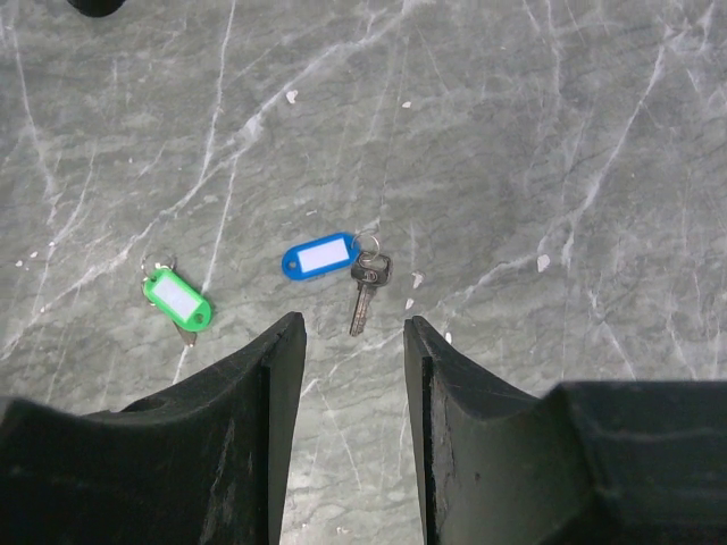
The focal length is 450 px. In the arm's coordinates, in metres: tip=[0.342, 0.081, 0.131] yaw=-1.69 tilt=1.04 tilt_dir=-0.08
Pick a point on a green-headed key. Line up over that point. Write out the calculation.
Green-headed key: at (178, 299)
Going straight down, the gripper lands at: (380, 328)
Error right in the picture: about -0.124 m
Error up in the picture: about 0.017 m
Picture right, in the arm's axes = (cos(yaw), sin(yaw)) = (cos(-1.69), sin(-1.69)) = (-0.119, -0.993)
Picture up, in the arm's axes = (-sin(yaw), cos(yaw)) = (0.993, -0.119)
Move = error right * picture right + error up * picture up = -0.124 * (-0.119, -0.993) + 0.017 * (0.993, -0.119) = (0.032, 0.121) m
Goal = tip + move = (0.342, 0.081) + (0.032, 0.121) = (0.374, 0.202) m
Distance to move = sqrt(0.032^2 + 0.121^2) = 0.125 m
Lined up before moving (within 0.02 m)? 0.125 >= 0.02, so no
